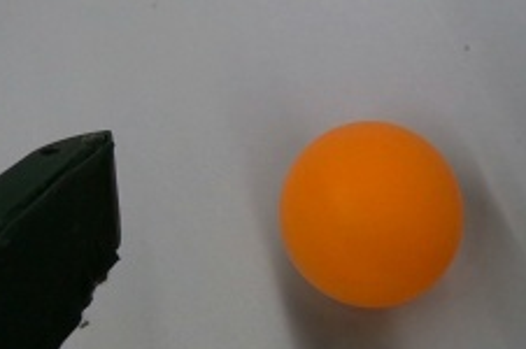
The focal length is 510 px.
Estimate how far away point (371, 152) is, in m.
0.10
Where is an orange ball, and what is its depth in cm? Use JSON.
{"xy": [371, 212], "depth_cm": 9.7}
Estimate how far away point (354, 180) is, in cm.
9.9
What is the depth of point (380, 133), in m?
0.11
